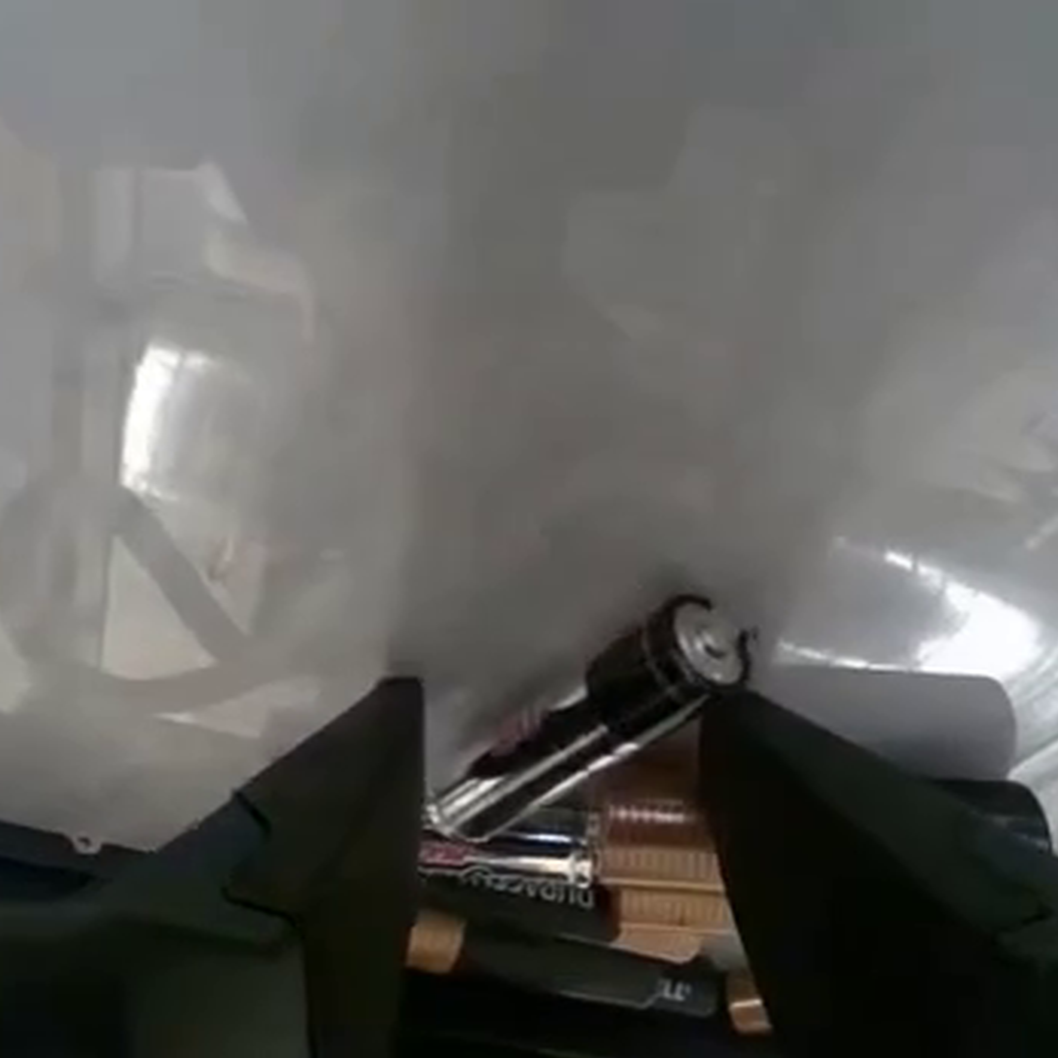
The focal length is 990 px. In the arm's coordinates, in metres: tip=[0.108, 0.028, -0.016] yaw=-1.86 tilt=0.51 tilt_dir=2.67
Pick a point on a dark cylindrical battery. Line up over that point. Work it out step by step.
Dark cylindrical battery: at (641, 678)
Going straight down, the gripper lands at: (541, 731)
Gap right in the picture: about 0.009 m
Gap up in the picture: about 0.015 m
Picture right, in the arm's axes = (cos(yaw), sin(yaw)) = (cos(-1.86), sin(-1.86)) = (-0.285, -0.958)
Picture up, in the arm's axes = (-sin(yaw), cos(yaw)) = (0.958, -0.285)
Move = gap right * picture right + gap up * picture up = 0.009 * (-0.285, -0.958) + 0.015 * (0.958, -0.285) = (0.012, -0.013) m
New position = tip + move = (0.108, 0.028) + (0.012, -0.013) = (0.120, 0.015) m
Distance to move = sqrt(0.012^2 + (-0.013)^2) = 0.018 m
Lined up before the move (within 0.02 m)? 0.018 < 0.02, so yes
